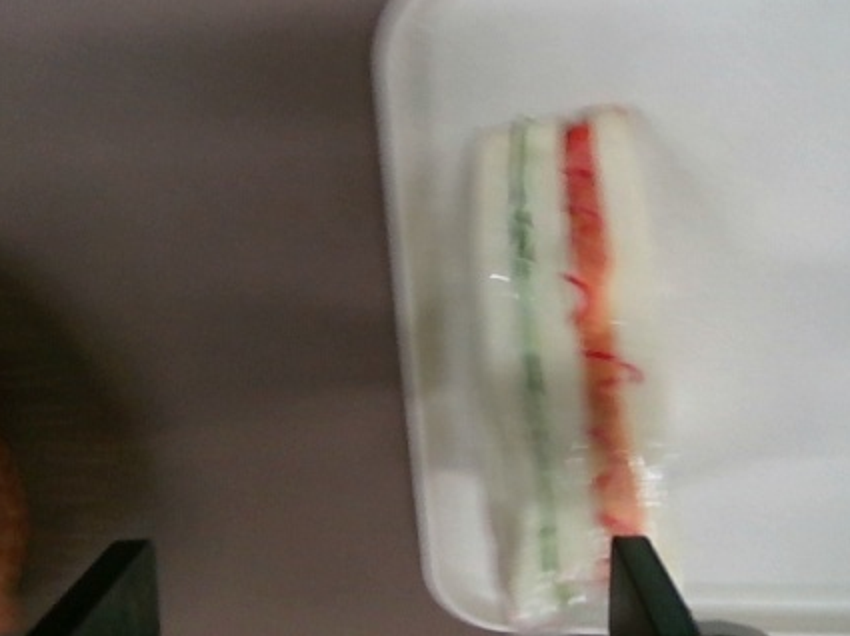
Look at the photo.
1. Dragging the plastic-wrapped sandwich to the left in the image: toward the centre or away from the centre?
toward the centre
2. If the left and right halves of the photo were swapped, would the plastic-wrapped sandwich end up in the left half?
yes
